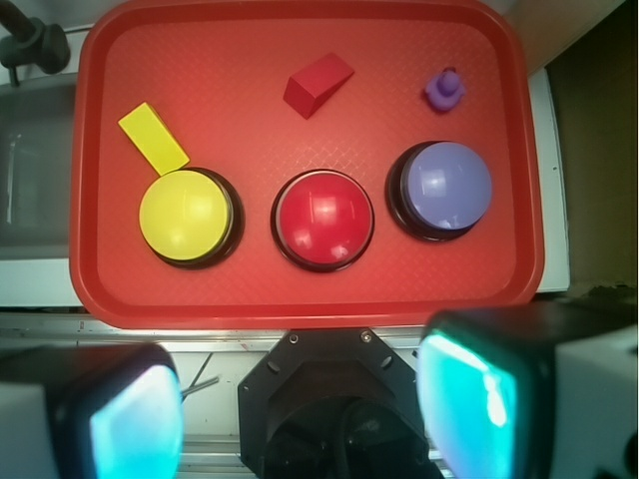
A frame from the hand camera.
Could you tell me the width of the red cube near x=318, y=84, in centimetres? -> My estimate is 3.2 centimetres.
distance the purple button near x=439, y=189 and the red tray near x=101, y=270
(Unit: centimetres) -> I'd say 29.4 centimetres.
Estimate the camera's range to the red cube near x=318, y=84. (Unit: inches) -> Approximately 10.9 inches.
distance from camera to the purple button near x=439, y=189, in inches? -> Its depth is about 10.0 inches.
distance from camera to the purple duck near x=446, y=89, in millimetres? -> Somewhere near 276 millimetres.
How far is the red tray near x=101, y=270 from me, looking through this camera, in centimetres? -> 28.4 centimetres.
